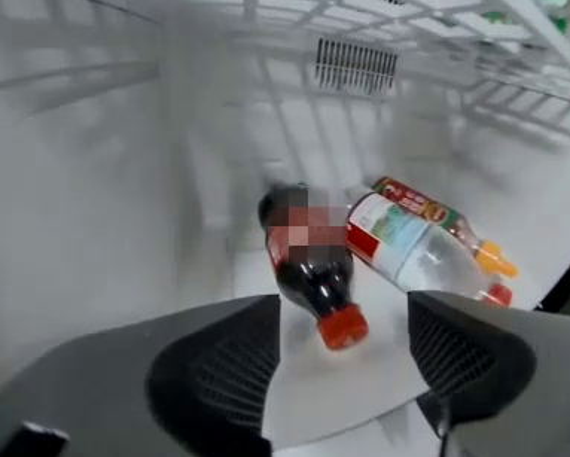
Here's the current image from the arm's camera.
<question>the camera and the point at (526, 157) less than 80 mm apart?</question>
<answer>no</answer>
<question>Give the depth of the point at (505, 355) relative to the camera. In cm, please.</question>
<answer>3.4 cm</answer>
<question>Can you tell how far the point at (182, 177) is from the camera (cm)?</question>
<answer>20.9 cm</answer>
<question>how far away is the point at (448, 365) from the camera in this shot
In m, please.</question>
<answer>0.058 m</answer>
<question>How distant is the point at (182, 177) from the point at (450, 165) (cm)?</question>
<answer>34.3 cm</answer>
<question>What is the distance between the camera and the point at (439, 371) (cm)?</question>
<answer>6.3 cm</answer>
